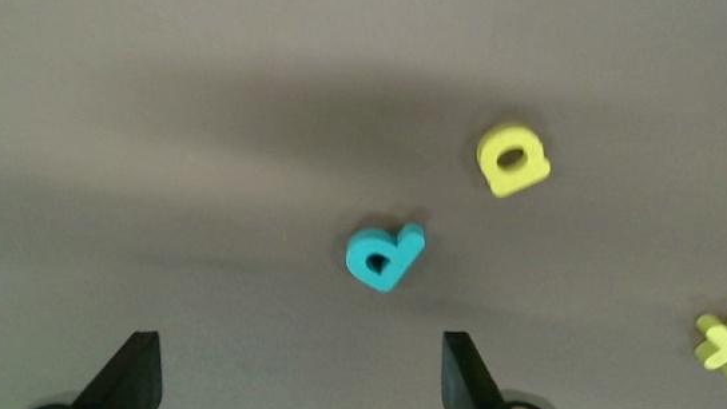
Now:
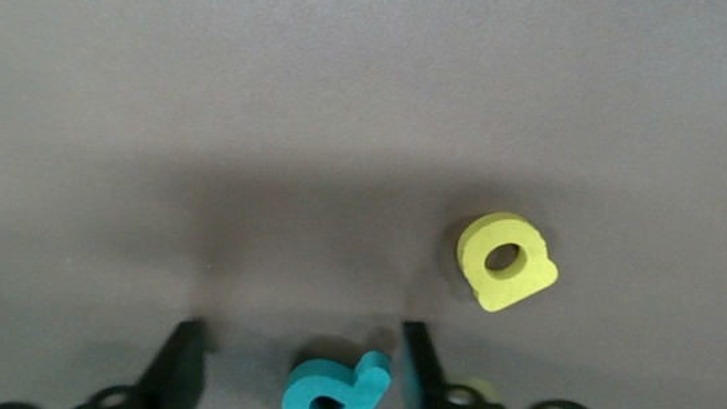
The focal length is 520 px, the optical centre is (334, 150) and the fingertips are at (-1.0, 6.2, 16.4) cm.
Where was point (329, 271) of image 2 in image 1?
[379, 165]
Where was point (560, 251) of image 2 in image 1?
[554, 151]
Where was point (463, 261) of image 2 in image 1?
[480, 159]
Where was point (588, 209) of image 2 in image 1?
[577, 118]
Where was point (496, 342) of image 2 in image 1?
[502, 219]
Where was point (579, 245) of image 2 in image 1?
[568, 146]
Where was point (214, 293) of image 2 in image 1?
[292, 178]
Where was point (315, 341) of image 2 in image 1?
[369, 214]
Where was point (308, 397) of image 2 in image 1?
[364, 254]
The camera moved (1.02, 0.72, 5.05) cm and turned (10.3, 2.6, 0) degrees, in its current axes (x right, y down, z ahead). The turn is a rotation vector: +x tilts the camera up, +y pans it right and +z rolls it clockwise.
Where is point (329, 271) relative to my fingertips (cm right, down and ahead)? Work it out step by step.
In image 1: (379, 165)
Lens distortion: small
With the camera's turn undone = (379, 165) rotated by (-10.3, -2.6, 0) degrees = (356, 260)
Shift in x = 356 - 329 = 27 px
Pixels from centre = 356 - 334 = 22 px
Depth = (focal length · move right - pixels from centre · move ahead) / shift = (520 · 1.02 - 22 · 5.05) / 27 = (530.4 - 111.1) / 27 = 419.3 / 27 = 15.5 cm
Right of the camera = (x - centre x) · depth / focal length = (329 - 334) · 15.5 / 520 = -0.1 cm
Down from the camera = (y - centre y) · depth / focal length = (271 - 150) · 15.5 / 520 = 3.6 cm
Offset = (right, down, depth) - fingertips = (-0.1, 3.6, 15.5) - (-1.0, 6.2, 16.4) = (0.9, -2.6, -0.9) cm
If I closed now, would that point be between the fingertips? no
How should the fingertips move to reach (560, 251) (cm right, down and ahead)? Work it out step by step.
In image 1: (554, 151)
Lens distortion: small
With the camera's turn undone = (554, 151) rotated by (-10.3, -2.6, 0) degrees = (530, 245)
Shift in x = 530 - 560 = -30 px
Pixels from centre = 530 - 334 = 196 px
Depth = (focal length · move right - pixels from centre · move ahead) / shift = (520 · 1.02 - 196 · 5.05) / (-30) = (530.4 - 989.8) / (-30) = -459.4 / (-30) = 15.3 cm
Right of the camera = (x - centre x) · depth / focal length = (560 - 334) · 15.3 / 520 = 6.6 cm
Down from the camera = (y - centre y) · depth / focal length = (251 - 150) · 15.3 / 520 = 3.0 cm
Offset = (right, down, depth) - fingertips = (6.6, 3.0, 15.3) - (-1.0, 6.2, 16.4) = (7.6, -3.2, -1.1) cm
If I closed now, would that point be between the fingertips? no
